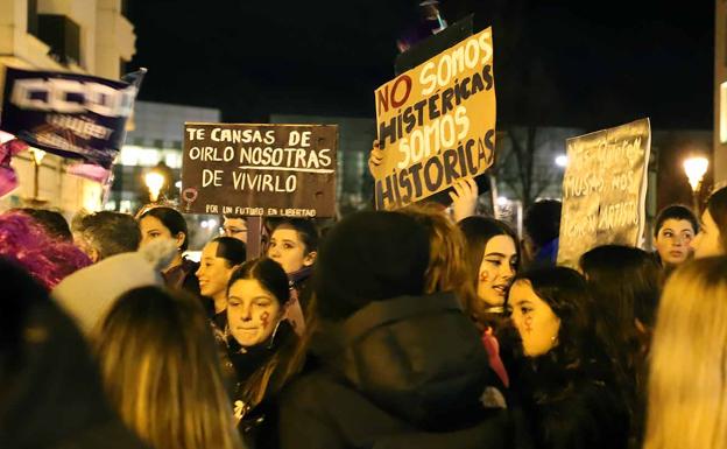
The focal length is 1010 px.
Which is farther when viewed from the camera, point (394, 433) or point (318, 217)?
point (318, 217)

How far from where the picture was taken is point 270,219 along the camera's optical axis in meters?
7.67

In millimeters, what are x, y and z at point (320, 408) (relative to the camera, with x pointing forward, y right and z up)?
(2896, -122, -527)

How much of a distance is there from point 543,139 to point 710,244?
4624cm

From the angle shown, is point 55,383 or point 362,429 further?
point 362,429

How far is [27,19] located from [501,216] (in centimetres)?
1462

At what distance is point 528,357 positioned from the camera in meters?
4.07

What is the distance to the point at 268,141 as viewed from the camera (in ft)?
24.0

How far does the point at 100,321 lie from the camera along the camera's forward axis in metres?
2.45

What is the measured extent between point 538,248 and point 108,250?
11.1 feet

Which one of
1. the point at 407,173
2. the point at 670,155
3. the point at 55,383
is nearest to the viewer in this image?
the point at 55,383

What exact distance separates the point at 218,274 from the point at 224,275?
39 millimetres

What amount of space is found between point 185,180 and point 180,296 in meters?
4.96

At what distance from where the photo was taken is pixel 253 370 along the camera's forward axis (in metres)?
4.73

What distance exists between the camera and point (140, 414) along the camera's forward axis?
228 cm

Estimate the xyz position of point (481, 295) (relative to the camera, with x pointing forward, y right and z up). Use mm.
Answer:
(5121, 599, -360)

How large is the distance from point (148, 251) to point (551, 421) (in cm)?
151

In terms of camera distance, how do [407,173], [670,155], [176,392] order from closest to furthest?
[176,392] < [407,173] < [670,155]

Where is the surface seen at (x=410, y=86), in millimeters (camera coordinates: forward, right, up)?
(6699, 312, 910)

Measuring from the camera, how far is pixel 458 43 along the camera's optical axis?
21.2 ft

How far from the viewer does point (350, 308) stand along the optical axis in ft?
9.53

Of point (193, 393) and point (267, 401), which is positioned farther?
point (267, 401)

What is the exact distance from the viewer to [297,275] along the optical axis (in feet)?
21.6
